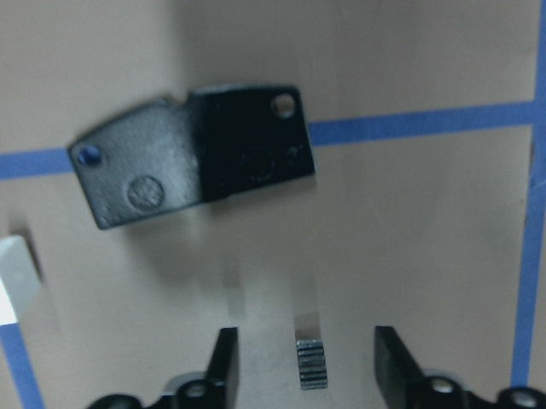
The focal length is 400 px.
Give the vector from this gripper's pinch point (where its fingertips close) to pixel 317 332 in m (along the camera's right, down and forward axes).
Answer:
(0.008, 0.003, 0.030)

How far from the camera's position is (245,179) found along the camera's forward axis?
0.506 feet

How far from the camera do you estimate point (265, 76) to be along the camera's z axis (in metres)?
0.15

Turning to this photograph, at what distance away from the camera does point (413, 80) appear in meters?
0.16

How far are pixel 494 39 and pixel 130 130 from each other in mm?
149

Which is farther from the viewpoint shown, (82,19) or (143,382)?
(143,382)

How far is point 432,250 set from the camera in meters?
0.18

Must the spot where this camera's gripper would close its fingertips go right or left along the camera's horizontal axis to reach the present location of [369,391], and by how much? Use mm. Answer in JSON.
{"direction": "right", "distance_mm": 36}

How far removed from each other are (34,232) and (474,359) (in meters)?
0.22

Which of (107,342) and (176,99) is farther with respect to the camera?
(107,342)

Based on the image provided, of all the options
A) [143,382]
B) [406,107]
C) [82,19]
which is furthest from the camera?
[143,382]

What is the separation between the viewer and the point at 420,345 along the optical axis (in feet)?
0.65

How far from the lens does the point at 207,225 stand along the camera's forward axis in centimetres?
16.9

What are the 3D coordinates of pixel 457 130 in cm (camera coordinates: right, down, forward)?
(7.8, -3.2, 17.0)

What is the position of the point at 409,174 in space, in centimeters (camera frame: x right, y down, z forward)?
(5.8, -1.4, 17.3)

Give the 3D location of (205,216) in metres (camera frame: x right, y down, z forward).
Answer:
(-0.030, 0.004, 0.168)

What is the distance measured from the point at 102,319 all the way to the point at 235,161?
9.4cm

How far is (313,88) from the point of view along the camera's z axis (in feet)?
0.52

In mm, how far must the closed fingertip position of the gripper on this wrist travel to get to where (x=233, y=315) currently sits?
39

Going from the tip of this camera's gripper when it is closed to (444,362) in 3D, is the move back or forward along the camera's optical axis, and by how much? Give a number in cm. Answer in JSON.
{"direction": "back", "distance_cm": 2.8}

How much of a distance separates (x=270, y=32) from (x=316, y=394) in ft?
0.56

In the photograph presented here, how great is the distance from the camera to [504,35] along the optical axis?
161 mm

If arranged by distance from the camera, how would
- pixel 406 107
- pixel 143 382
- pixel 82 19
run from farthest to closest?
pixel 143 382 → pixel 406 107 → pixel 82 19

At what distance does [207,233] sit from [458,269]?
0.392 ft

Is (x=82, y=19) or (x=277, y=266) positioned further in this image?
(x=277, y=266)

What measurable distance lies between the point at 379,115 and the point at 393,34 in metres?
0.03

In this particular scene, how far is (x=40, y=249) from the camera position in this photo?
16.4cm
